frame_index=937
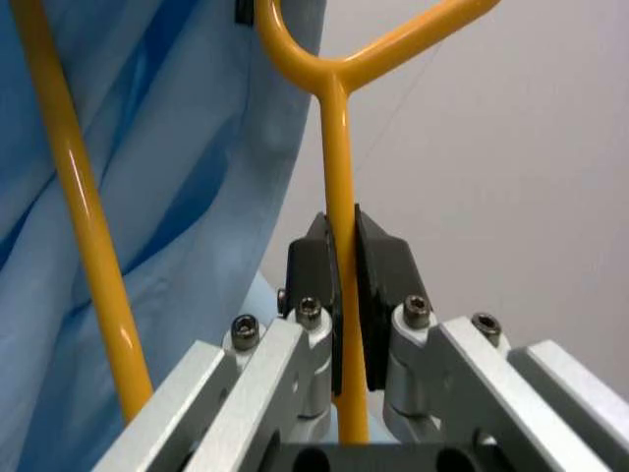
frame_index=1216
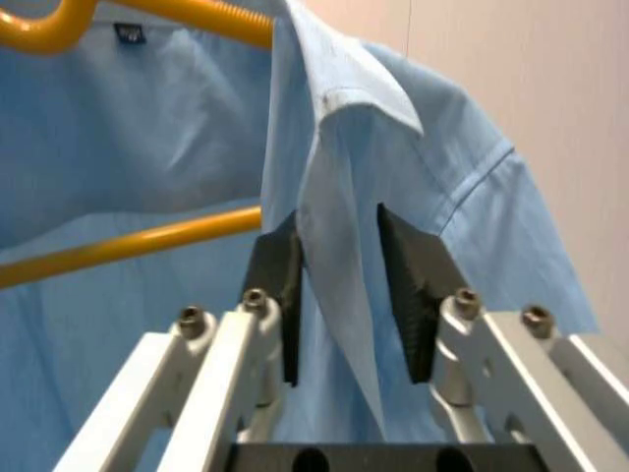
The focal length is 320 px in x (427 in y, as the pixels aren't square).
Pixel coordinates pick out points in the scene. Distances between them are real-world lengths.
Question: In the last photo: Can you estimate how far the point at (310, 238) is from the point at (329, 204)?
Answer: About 0.011 m

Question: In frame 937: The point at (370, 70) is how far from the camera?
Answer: About 0.126 m

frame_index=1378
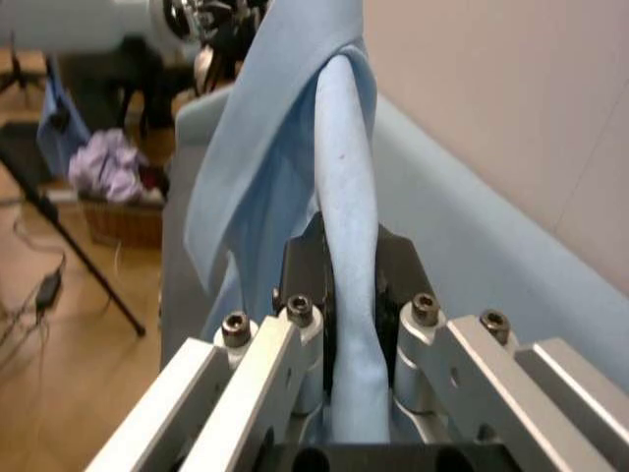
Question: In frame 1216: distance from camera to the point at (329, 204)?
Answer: About 0.118 m

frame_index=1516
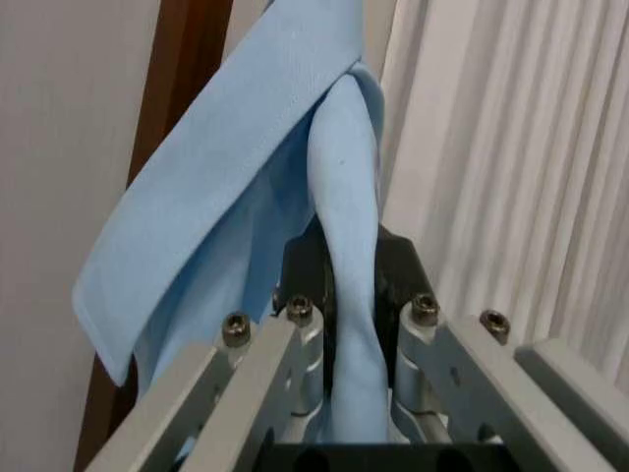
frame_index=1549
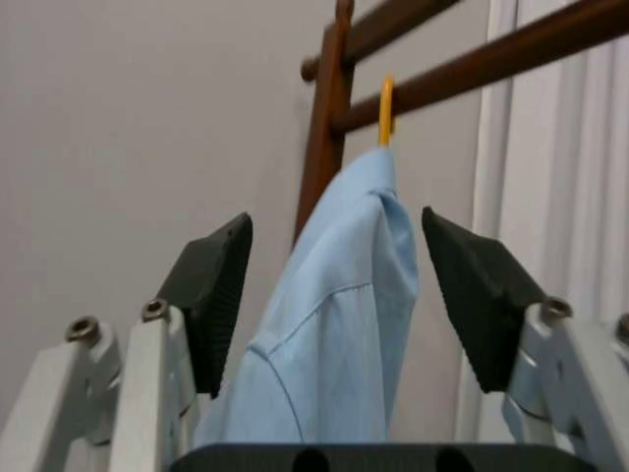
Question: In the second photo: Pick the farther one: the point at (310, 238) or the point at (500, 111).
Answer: The point at (500, 111)

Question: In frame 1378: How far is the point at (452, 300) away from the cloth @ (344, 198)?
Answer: About 0.676 m

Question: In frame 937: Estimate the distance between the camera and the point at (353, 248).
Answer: About 0.123 m

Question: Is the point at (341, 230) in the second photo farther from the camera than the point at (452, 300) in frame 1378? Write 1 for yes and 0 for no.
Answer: 0

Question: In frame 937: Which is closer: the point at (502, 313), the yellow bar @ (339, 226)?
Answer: The yellow bar @ (339, 226)

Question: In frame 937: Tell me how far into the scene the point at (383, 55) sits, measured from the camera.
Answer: About 0.125 m

